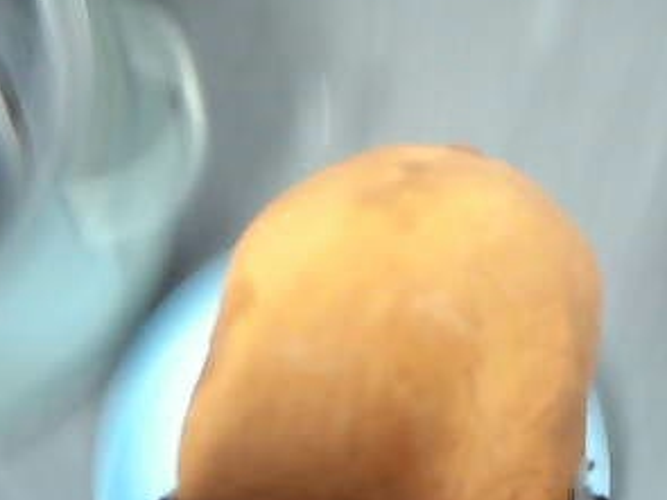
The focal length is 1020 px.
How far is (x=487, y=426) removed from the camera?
0.139 metres

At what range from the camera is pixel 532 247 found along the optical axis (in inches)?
5.87

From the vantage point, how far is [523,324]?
14.3cm

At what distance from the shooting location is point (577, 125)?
1.508 ft

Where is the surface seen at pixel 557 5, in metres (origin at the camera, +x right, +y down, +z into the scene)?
(0.104, -0.113, 0.477)

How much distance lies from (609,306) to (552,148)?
0.249ft

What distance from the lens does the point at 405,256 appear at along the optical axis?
5.62 inches

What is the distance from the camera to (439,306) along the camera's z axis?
0.458 feet

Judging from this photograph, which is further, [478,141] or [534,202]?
[478,141]

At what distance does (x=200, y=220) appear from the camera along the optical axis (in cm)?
46.0

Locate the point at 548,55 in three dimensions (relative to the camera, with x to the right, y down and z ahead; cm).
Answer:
(9.8, -8.9, 47.0)

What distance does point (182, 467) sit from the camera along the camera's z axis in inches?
5.89

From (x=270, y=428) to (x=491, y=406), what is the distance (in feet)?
0.102

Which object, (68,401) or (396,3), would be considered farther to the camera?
(396,3)

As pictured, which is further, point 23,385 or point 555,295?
point 23,385

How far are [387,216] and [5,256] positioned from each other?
0.207 m
